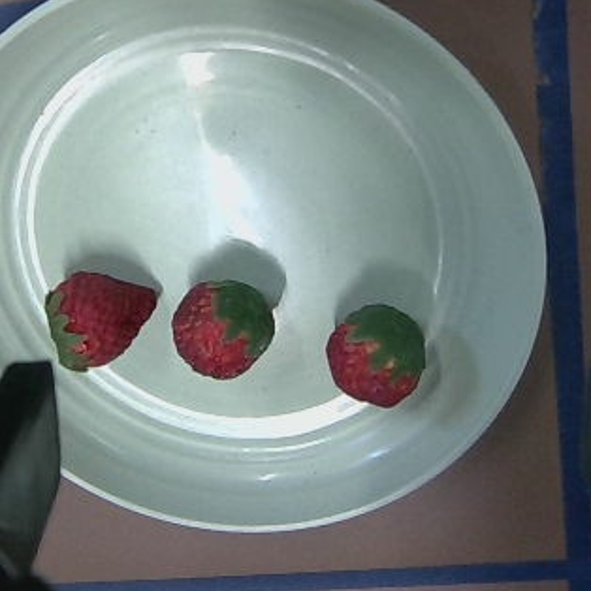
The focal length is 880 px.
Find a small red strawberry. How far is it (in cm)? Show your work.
Pixel: (96, 309)
Edge pixels: (80, 370), (108, 278)
Span in the image = sqrt((108 - 80)^2 + (370 - 278)^2) = 96 px
Real span: about 3.1 cm
Distance = focal length * real span / span in the image = 880 * 3.1 / 96 = 28.4 cm
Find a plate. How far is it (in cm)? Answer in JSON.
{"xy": [189, 121], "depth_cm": 27.6}
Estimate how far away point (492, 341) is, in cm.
28.1
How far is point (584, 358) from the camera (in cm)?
29.9
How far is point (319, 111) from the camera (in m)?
0.27
